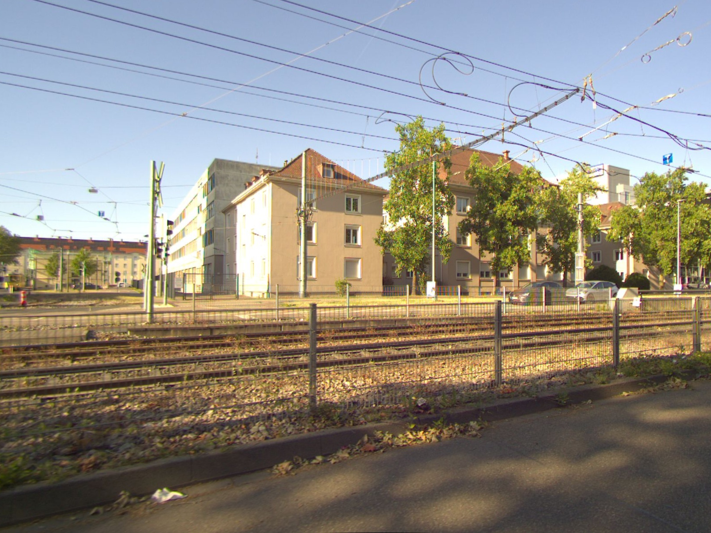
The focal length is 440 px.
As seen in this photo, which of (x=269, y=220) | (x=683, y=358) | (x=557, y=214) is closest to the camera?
(x=683, y=358)

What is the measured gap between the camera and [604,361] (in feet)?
20.1

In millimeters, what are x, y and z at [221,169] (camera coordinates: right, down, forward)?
(-18806, -13068, 62731)

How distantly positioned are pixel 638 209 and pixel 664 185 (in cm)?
472

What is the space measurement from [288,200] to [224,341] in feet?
99.0

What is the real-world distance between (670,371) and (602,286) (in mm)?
17761

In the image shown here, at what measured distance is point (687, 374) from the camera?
21.0ft

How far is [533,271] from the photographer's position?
55.4 m

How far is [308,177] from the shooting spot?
129 ft

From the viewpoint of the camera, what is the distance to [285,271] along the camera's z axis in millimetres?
38557

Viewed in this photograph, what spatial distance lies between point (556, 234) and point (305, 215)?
2935cm

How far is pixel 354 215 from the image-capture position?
137ft

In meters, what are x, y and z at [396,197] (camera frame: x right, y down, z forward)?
(3.70, -5.97, 39.25)

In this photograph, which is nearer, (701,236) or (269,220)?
(269,220)

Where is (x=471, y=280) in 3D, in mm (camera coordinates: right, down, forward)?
(13602, 1537, 50395)

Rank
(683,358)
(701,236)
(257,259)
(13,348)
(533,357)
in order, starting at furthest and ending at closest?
(701,236), (257,259), (13,348), (533,357), (683,358)

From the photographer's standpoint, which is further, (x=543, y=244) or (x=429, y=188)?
(x=543, y=244)

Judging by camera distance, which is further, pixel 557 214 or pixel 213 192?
pixel 213 192

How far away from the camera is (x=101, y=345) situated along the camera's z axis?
8654mm

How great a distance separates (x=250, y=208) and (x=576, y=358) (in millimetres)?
40429

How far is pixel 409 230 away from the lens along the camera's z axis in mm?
40699

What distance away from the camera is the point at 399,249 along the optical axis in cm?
3810

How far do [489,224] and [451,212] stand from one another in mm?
7655
